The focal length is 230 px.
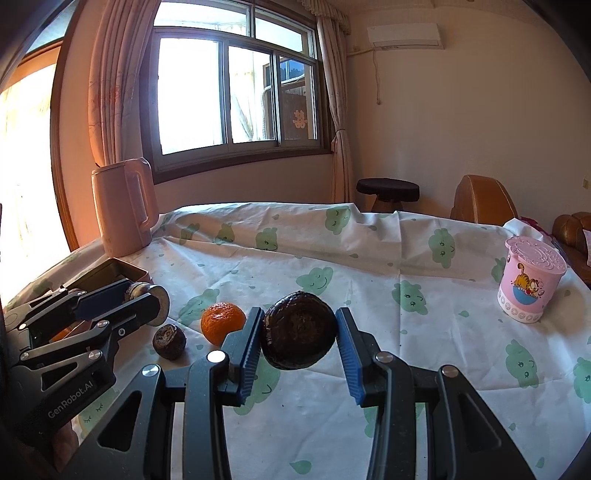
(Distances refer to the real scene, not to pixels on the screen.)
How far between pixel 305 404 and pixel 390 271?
22.2 cm

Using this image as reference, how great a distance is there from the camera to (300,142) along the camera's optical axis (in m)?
1.925

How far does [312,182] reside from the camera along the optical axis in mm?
2075

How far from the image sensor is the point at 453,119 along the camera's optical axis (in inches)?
59.63

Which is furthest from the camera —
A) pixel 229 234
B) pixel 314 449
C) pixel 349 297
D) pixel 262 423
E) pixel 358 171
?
pixel 358 171

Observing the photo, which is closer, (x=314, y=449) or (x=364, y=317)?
(x=314, y=449)

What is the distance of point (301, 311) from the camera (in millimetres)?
107

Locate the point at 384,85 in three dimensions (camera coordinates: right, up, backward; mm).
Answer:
(912, 1791, -1774)

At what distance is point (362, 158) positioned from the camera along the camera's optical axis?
7.570 ft

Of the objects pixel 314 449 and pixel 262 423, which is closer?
pixel 314 449

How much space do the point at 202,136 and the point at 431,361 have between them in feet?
5.220

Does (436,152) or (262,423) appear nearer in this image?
(262,423)

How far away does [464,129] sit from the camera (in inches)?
58.53

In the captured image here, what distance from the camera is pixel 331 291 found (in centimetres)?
27.3

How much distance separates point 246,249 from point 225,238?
7.1 centimetres

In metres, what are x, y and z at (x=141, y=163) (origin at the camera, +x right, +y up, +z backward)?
(-0.330, 0.192, -0.365)

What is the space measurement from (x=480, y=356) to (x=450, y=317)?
0.064m

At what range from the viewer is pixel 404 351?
0.584 feet

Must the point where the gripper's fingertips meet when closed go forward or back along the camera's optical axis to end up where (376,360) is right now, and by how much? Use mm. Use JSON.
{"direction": "back", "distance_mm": 55}

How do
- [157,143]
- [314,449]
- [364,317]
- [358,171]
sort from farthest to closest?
[358,171], [157,143], [364,317], [314,449]

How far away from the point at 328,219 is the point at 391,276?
0.465 ft

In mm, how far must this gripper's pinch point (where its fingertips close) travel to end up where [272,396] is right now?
83

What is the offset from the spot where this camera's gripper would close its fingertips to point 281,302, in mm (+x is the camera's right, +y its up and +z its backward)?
(-10, 12, 17)

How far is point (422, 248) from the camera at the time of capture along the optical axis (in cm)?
29.8

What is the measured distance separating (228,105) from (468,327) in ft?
5.509

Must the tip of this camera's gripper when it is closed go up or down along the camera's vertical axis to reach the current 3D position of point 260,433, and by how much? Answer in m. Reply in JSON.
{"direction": "down", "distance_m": 0.092}

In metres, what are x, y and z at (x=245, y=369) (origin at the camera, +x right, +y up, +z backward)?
(-0.019, -0.042, -0.074)
